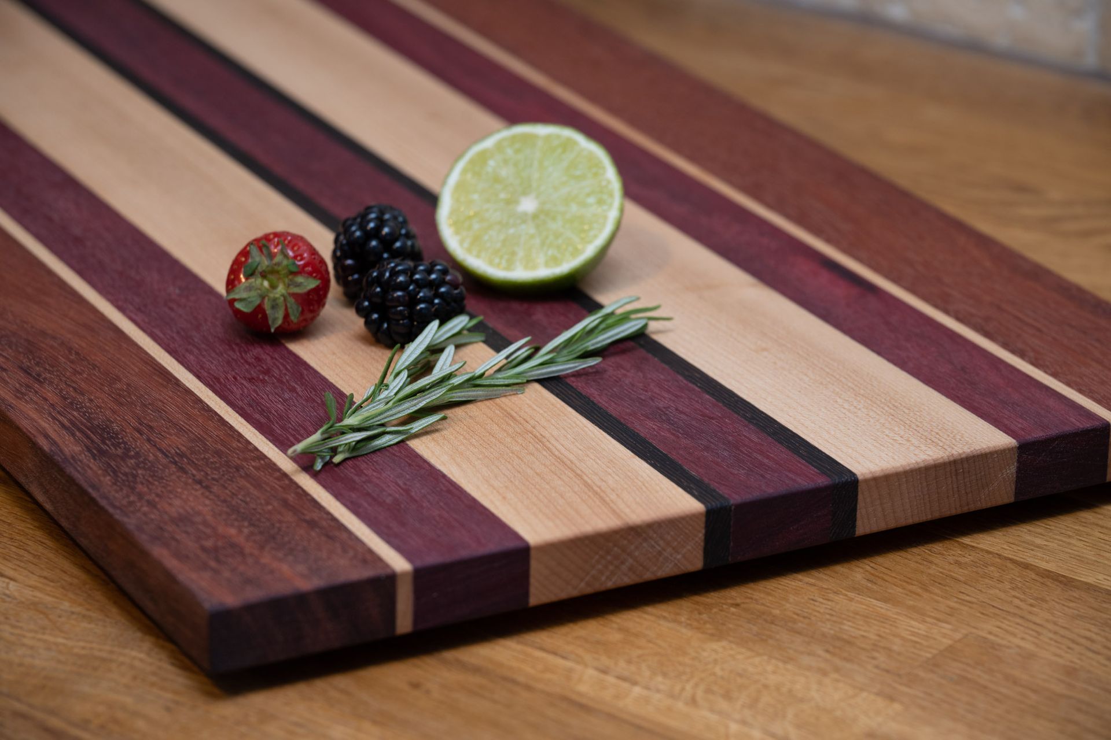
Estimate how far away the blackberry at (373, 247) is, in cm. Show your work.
Endpoints: (333, 275), (411, 227)
Physical size: about 2.3 cm
Apparent size = sqrt((411 - 333)^2 + (275 - 227)^2) = 92 px
Focal length: about 2840 px
Depth = focal length * physical size / apparent size = 2840 * 2.3 / 92 = 71.0 cm
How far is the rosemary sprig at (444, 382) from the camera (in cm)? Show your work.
Endpoints: (288, 451), (657, 305)
Physical size: about 9.7 cm
Apparent size = sqrt((657 - 288)^2 + (451 - 305)^2) = 397 px
Depth = focal length * physical size / apparent size = 2840 * 9.7 / 397 = 69.4 cm
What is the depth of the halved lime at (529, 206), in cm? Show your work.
Endpoints: (436, 206), (622, 206)
Physical size: about 4.9 cm
Apparent size = 622 - 436 = 186 px
Depth = focal length * physical size / apparent size = 2840 * 4.9 / 186 = 74.8 cm
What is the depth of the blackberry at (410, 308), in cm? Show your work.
Endpoints: (354, 303), (465, 303)
Physical size: about 2.8 cm
Apparent size = 465 - 354 = 111 px
Depth = focal length * physical size / apparent size = 2840 * 2.8 / 111 = 71.6 cm
